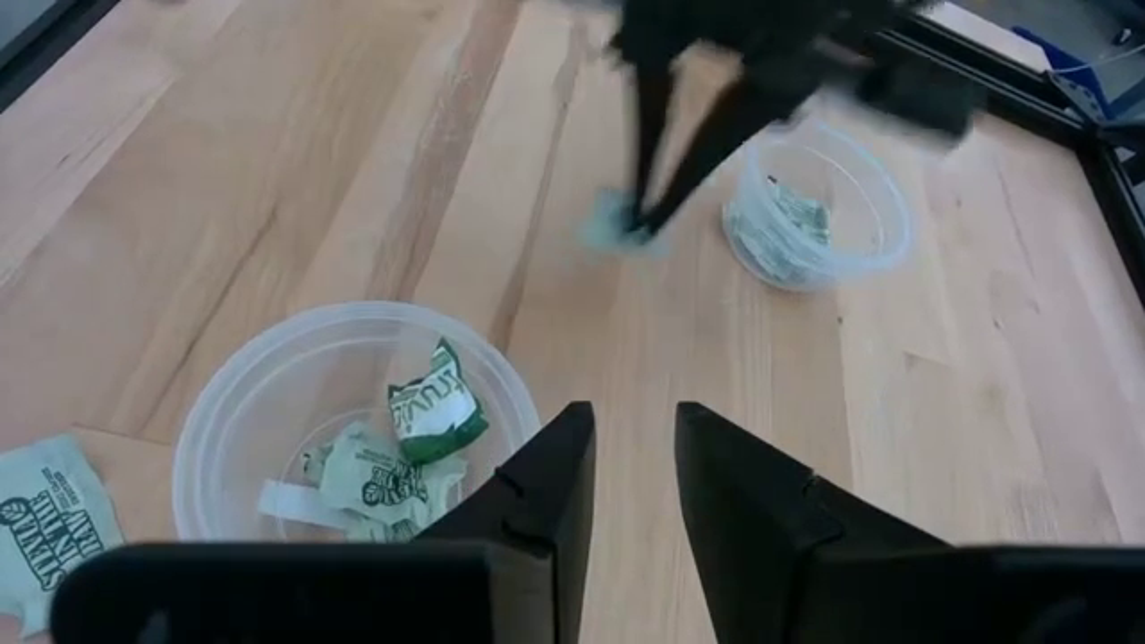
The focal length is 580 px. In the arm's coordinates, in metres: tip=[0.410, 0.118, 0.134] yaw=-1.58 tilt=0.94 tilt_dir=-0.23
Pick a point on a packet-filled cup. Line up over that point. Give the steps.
Packet-filled cup: at (358, 446)
Spot straight below the gripper: (497, 553)
Offset right in the image ≈ -0.056 m
Offset up in the image ≈ 0.028 m
Image right, in the arm's axes = (cos(yaw), sin(yaw)) = (cos(-1.58), sin(-1.58)) = (-0.009, -1.000)
Image up, in the arm's axes = (-sin(yaw), cos(yaw)) = (1.000, -0.009)
Move = offset right * image right + offset up * image up = -0.056 * (-0.009, -1.000) + 0.028 * (1.000, -0.009) = (0.029, 0.056) m
Goal = tip + move = (0.410, 0.118) + (0.029, 0.056) = (0.439, 0.174) m
Distance to move = sqrt(0.029^2 + 0.056^2) = 0.063 m
Lined up before moving (within 0.02 m)? 0.063 >= 0.02, so no
